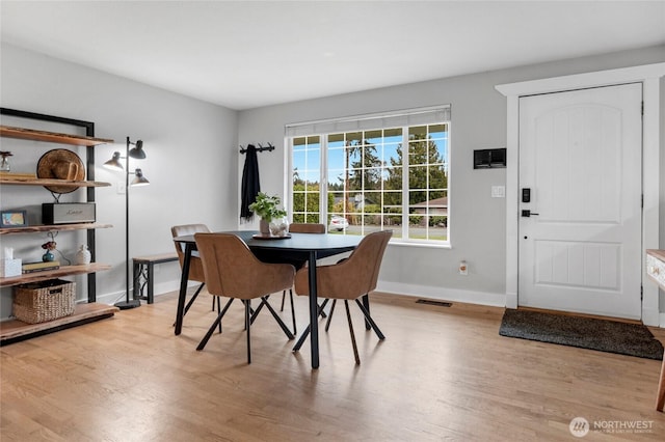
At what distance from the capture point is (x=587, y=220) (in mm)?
3570

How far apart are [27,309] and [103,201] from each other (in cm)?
124

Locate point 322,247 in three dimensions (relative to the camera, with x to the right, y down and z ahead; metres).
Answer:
(-0.06, 0.17, 2.46)

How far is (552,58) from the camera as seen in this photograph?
3568 mm

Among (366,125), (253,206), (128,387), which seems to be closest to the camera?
(128,387)

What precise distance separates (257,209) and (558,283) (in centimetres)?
293

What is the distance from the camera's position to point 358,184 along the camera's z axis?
4.77 meters

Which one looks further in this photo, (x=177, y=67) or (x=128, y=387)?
(x=177, y=67)

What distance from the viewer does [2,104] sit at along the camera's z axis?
3191 mm

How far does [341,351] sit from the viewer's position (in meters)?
2.71

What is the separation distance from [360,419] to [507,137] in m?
3.12

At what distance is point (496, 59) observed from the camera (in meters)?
3.59

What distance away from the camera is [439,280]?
13.8 feet

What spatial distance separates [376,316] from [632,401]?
6.26 feet

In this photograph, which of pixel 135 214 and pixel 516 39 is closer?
pixel 516 39

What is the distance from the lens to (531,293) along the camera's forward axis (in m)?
3.81

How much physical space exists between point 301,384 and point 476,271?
2512 millimetres

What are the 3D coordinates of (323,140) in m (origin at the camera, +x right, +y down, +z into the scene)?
(-0.11, -1.04, 4.99)

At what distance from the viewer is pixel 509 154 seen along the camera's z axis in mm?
3828

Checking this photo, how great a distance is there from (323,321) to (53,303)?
7.27ft

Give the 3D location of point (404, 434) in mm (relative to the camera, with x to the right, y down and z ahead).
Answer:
(323, 956, 1727)

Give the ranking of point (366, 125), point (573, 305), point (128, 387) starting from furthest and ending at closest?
point (366, 125) → point (573, 305) → point (128, 387)

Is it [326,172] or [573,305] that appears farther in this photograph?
[326,172]
